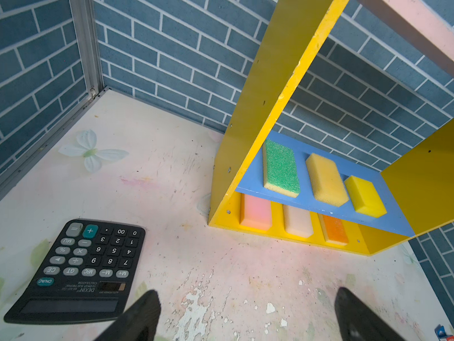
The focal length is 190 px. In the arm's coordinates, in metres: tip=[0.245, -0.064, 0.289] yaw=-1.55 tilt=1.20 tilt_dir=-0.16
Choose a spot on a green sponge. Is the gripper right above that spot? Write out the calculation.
Green sponge: at (281, 181)
Where the gripper would land: (163, 338)
Gap right in the image: about 0.131 m
Gap up in the image: about 0.208 m
Image right, in the arm's axes = (cos(yaw), sin(yaw)) = (cos(-1.55), sin(-1.55)) = (0.021, -1.000)
Image up, in the arm's axes = (-sin(yaw), cos(yaw)) = (1.000, 0.021)
Move = gap right * image right + gap up * image up = 0.131 * (0.021, -1.000) + 0.208 * (1.000, 0.021) = (0.211, -0.127) m
Target = tip + move = (0.245, -0.064) + (0.211, -0.127) = (0.456, -0.191) m
Length of the move = sqrt(0.211^2 + (-0.127)^2) = 0.246 m
Lined up (within 0.02 m)? 0.246 >= 0.02, so no
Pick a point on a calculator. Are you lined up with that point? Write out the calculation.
Calculator: at (77, 290)
Where the gripper would land: (163, 338)
Gap right in the image: about -0.130 m
Gap up in the image: about 0.047 m
Image right, in the arm's axes = (cos(yaw), sin(yaw)) = (cos(-1.55), sin(-1.55)) = (0.021, -1.000)
Image up, in the arm's axes = (-sin(yaw), cos(yaw)) = (1.000, 0.021)
Move = gap right * image right + gap up * image up = -0.130 * (0.021, -1.000) + 0.047 * (1.000, 0.021) = (0.044, 0.131) m
Target = tip + move = (0.245, -0.064) + (0.044, 0.131) = (0.289, 0.067) m
Length of the move = sqrt(0.044^2 + 0.131^2) = 0.138 m
Lined up (within 0.02 m)? 0.138 >= 0.02, so no
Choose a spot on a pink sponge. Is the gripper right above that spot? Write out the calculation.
Pink sponge: at (255, 206)
Where the gripper would land: (163, 338)
Gap right in the image: about 0.142 m
Gap up in the image: about 0.235 m
Image right, in the arm's axes = (cos(yaw), sin(yaw)) = (cos(-1.55), sin(-1.55)) = (0.021, -1.000)
Image up, in the arm's axes = (-sin(yaw), cos(yaw)) = (1.000, 0.021)
Move = gap right * image right + gap up * image up = 0.142 * (0.021, -1.000) + 0.235 * (1.000, 0.021) = (0.238, -0.137) m
Target = tip + move = (0.245, -0.064) + (0.238, -0.137) = (0.483, -0.201) m
Length of the move = sqrt(0.238^2 + (-0.137)^2) = 0.275 m
Lined up (within 0.02 m)? 0.275 >= 0.02, so no
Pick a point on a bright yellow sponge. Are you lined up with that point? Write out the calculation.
Bright yellow sponge: at (367, 201)
Where the gripper would land: (163, 338)
Gap right in the image: about 0.348 m
Gap up in the image: about 0.221 m
Image right, in the arm's axes = (cos(yaw), sin(yaw)) = (cos(-1.55), sin(-1.55)) = (0.021, -1.000)
Image up, in the arm's axes = (-sin(yaw), cos(yaw)) = (1.000, 0.021)
Move = gap right * image right + gap up * image up = 0.348 * (0.021, -1.000) + 0.221 * (1.000, 0.021) = (0.228, -0.343) m
Target = tip + move = (0.245, -0.064) + (0.228, -0.343) = (0.473, -0.407) m
Length of the move = sqrt(0.228^2 + (-0.343)^2) = 0.412 m
Lined up (within 0.02 m)? 0.412 >= 0.02, so no
